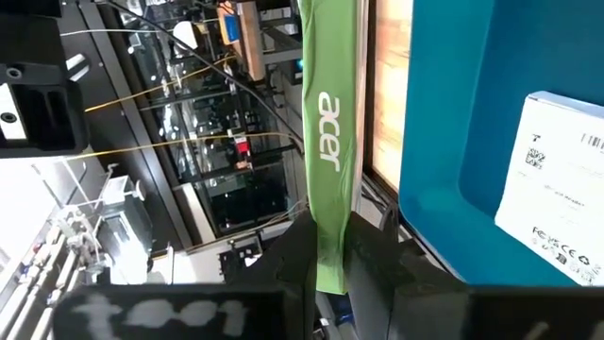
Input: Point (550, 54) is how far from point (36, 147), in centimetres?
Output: 32.1 cm
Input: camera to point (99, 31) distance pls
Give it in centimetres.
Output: 401.1 cm
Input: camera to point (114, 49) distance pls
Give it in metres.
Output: 4.097 m
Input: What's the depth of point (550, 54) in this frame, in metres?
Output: 0.204 m
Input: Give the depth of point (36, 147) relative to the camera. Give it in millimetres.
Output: 163 mm
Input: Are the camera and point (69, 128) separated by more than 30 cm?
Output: no
